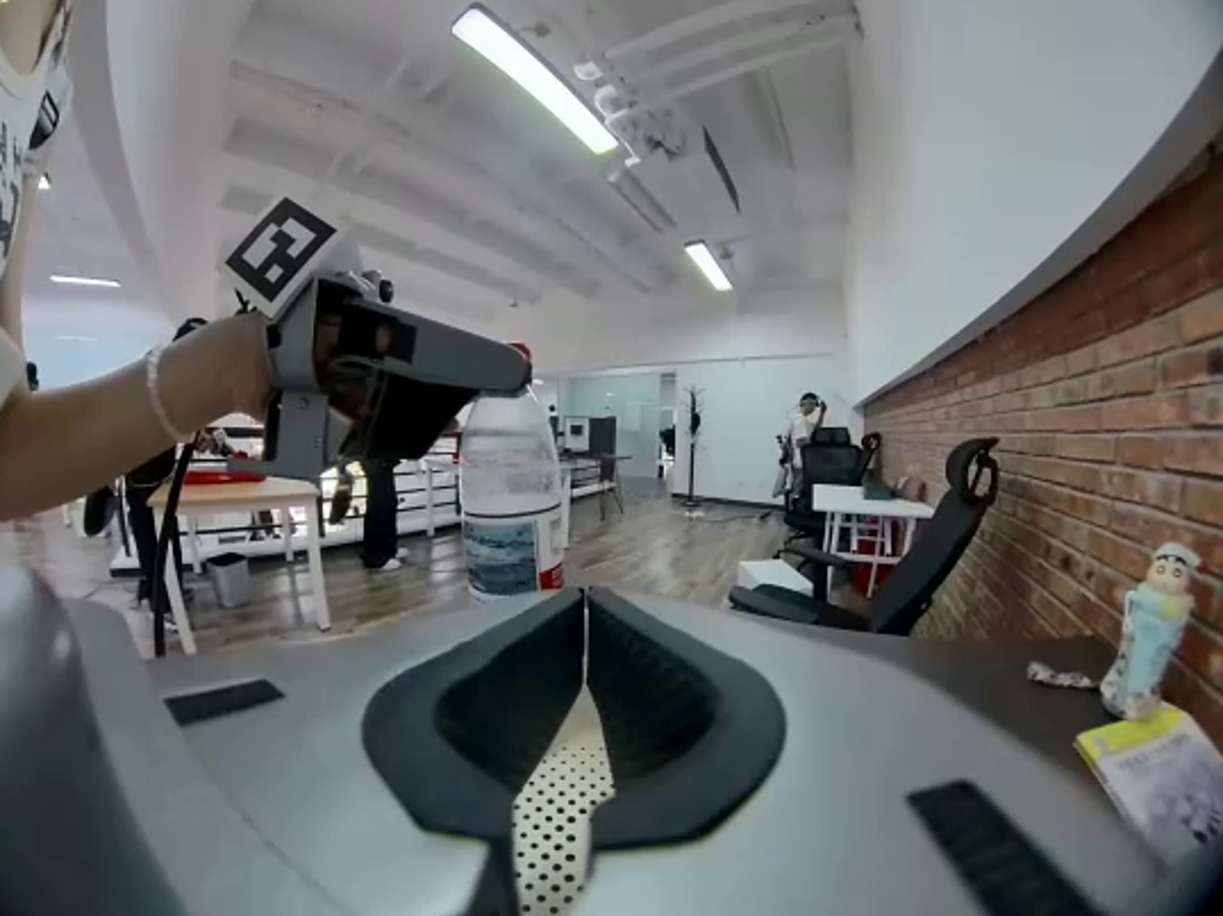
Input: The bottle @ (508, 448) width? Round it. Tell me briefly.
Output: Something like 0.06 m.
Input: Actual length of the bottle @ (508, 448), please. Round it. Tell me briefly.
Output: I'd say 0.11 m.
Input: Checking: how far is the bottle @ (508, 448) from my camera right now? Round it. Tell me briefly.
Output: Somewhere near 0.19 m.
